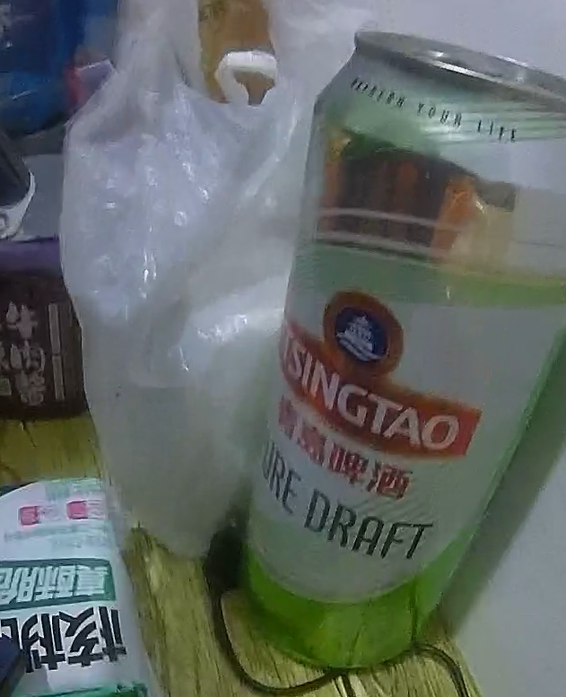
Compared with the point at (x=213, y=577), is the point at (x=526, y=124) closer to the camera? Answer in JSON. {"value": true}
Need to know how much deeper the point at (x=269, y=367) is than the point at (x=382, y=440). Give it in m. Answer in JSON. {"value_m": 0.04}
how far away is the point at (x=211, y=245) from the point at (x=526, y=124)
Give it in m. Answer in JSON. {"value_m": 0.09}
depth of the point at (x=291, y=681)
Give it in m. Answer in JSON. {"value_m": 0.19}
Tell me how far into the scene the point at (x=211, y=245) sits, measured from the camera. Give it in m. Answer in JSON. {"value_m": 0.17}
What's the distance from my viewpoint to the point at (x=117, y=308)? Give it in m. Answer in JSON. {"value_m": 0.18}
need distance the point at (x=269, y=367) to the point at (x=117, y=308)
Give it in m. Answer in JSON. {"value_m": 0.04}
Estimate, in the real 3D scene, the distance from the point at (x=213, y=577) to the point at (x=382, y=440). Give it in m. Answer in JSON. {"value_m": 0.10}
